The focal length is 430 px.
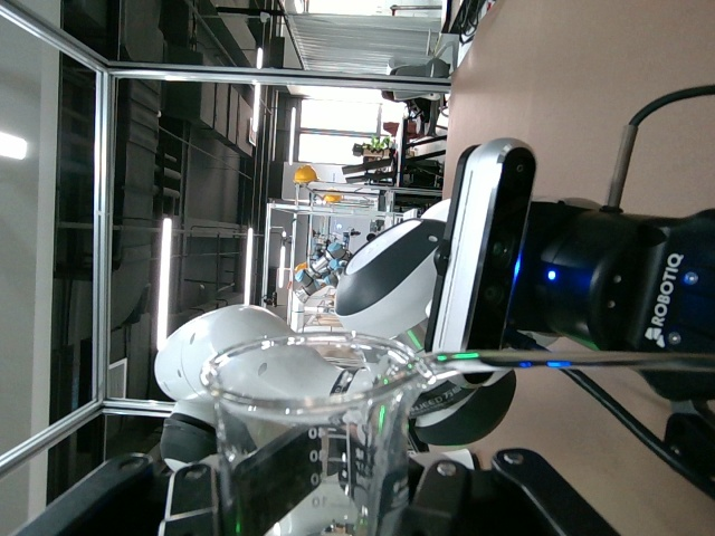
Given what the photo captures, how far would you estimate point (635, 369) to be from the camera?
0.562 feet

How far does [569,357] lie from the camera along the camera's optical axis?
0.160m

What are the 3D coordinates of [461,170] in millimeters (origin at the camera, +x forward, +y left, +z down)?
(202, -48, -47)

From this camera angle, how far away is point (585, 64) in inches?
20.47

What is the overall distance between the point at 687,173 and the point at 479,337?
0.904 ft

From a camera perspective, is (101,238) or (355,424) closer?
(355,424)

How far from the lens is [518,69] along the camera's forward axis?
0.757 meters

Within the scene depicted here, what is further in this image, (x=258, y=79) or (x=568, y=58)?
(x=258, y=79)

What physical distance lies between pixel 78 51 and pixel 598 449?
63.61 inches

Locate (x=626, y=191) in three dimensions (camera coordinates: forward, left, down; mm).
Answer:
(420, -261, -77)

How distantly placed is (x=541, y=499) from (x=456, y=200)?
14.1 cm

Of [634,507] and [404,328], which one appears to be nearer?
[404,328]

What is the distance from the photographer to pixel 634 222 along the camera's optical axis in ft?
0.608

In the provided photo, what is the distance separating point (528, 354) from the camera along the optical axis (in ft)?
0.518

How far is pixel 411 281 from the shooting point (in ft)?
0.927

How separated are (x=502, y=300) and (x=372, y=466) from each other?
10.6cm

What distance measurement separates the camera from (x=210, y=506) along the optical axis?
0.317ft
